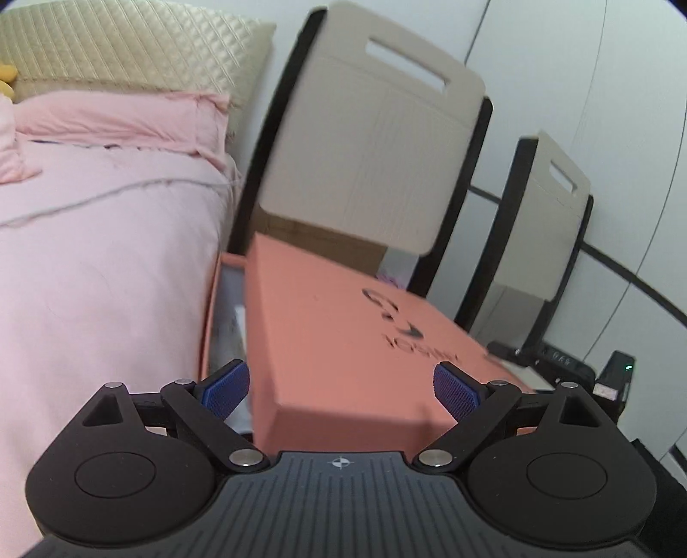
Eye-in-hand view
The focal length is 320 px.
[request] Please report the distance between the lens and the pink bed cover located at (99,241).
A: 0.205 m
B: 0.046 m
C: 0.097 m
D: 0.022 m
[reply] A
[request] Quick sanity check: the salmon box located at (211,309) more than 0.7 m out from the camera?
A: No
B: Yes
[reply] A
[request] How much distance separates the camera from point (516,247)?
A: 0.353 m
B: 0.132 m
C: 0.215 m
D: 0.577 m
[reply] D
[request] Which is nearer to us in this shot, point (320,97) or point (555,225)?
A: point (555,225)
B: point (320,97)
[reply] B
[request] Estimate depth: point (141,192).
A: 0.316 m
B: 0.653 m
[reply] A
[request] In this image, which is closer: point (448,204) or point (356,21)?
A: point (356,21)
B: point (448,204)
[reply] A
